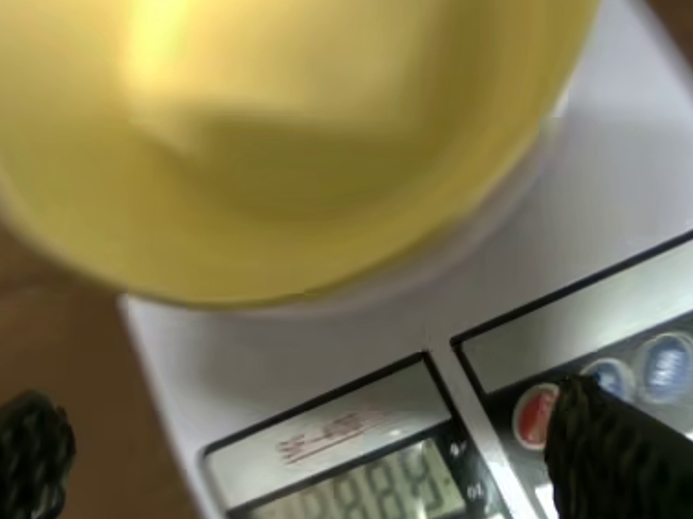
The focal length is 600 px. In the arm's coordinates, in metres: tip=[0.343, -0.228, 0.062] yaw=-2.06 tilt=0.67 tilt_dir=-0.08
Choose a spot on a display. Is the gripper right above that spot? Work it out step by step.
Display: pixel (358, 479)
Where the gripper would land: (371, 383)
Offset right in the image ~ -0.004 m
Offset up in the image ~ -0.024 m
Image right, in the arm's axes = (cos(yaw), sin(yaw)) = (cos(-2.06), sin(-2.06)) = (-0.470, -0.883)
Image up, in the arm's axes = (-sin(yaw), cos(yaw)) = (0.883, -0.470)
Move = offset right * image right + offset up * image up = -0.004 * (-0.470, -0.883) + (-0.024) * (0.883, -0.470) = (-0.019, 0.015) m
New position = tip + move = (0.343, -0.228) + (-0.019, 0.015) = (0.324, -0.213) m
Length of the move = sqrt((-0.019)**2 + 0.015**2) = 0.024 m
Lined up (within 0.02 m)? 0.024 >= 0.02, so no
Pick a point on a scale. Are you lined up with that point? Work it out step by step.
Scale: pixel (598, 231)
Where the gripper would land: (371, 383)
Offset right in the image ~ 0.053 m
Offset up in the image ~ 0.036 m
Image right, in the arm's axes = (cos(yaw), sin(yaw)) = (cos(-2.06), sin(-2.06)) = (-0.470, -0.883)
Image up, in the arm's axes = (-sin(yaw), cos(yaw)) = (0.883, -0.470)
Move = offset right * image right + offset up * image up = 0.053 * (-0.470, -0.883) + 0.036 * (0.883, -0.470) = (0.007, -0.064) m
New position = tip + move = (0.343, -0.228) + (0.007, -0.064) = (0.350, -0.292) m
Length of the move = sqrt(0.007**2 + (-0.064)**2) = 0.064 m
Lined up (within 0.02 m)? 0.064 >= 0.02, so no
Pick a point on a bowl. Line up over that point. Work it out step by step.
Bowl: pixel (266, 85)
Where the gripper would land: (371, 383)
Offset right in the image ~ -0.021 m
Offset up in the image ~ 0.071 m
Image right, in the arm's axes = (cos(yaw), sin(yaw)) = (cos(-2.06), sin(-2.06)) = (-0.470, -0.883)
Image up, in the arm's axes = (-sin(yaw), cos(yaw)) = (0.883, -0.470)
Move = offset right * image right + offset up * image up = -0.021 * (-0.470, -0.883) + 0.071 * (0.883, -0.470) = (0.073, -0.015) m
New position = tip + move = (0.343, -0.228) + (0.073, -0.015) = (0.416, -0.243) m
Length of the move = sqrt(0.073**2 + (-0.015)**2) = 0.075 m
Lined up before the move (within 0.02 m)? 0.075 >= 0.02, so no
